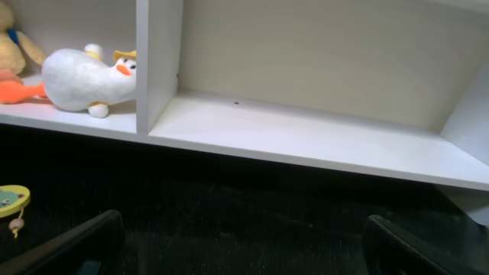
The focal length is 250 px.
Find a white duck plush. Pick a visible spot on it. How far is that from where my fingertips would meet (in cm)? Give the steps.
Where the fingertips would meet: at (244, 216), depth ~ 9.9 cm
White duck plush: at (87, 85), depth ~ 30.4 cm
Ahead = object depth - fingertip depth = 30.4 - 9.9 = 20.5 cm
Right of the fingertips ~ -19.1 cm
Down from the fingertips ~ -9.8 cm
Straight-line distance = sqrt(ahead**2 + right**2 + down**2) = sqrt(20.5**2 + (-19.1)**2 + (-9.8)**2) = 29.7 cm
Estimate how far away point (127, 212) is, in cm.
30.6
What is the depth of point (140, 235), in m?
0.281
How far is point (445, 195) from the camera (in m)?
0.463
